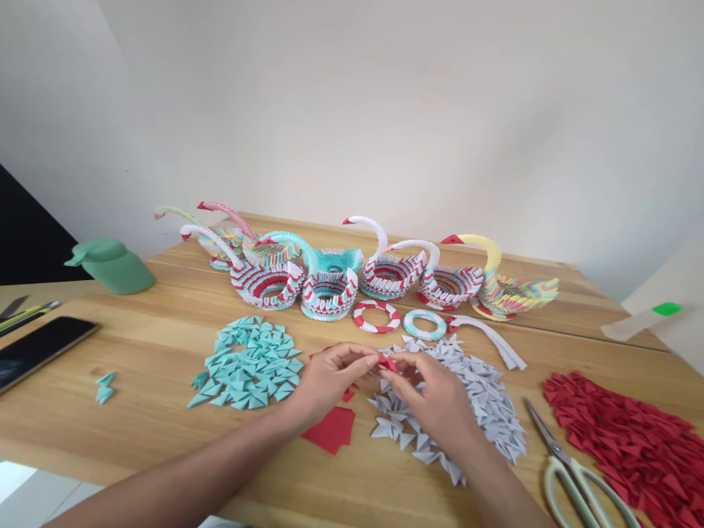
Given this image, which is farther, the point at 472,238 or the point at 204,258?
the point at 204,258

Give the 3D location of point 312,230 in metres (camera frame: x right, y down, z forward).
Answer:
(-0.135, -0.154, 0.794)

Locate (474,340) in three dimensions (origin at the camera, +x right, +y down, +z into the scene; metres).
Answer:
(0.241, 0.198, 0.454)

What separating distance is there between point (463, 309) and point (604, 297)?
477 millimetres

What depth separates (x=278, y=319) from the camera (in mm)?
448

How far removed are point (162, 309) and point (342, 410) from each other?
405 millimetres

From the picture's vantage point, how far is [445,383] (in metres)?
0.249

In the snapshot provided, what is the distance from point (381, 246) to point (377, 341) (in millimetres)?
234

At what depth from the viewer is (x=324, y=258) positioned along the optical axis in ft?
1.829

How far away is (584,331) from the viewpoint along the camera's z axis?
1.709 feet

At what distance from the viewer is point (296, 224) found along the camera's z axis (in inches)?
31.31

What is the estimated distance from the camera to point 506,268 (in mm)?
738

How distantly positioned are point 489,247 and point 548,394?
331 millimetres

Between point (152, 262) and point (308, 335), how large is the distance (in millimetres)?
482

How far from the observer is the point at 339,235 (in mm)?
782

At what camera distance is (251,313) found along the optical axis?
463mm

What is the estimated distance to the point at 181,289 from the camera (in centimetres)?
49.8

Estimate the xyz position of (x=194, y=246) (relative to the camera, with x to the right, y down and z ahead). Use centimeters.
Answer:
(-44.9, -6.6, 65.2)

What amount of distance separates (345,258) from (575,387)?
1.694ft

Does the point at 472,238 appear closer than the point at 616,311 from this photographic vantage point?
Yes
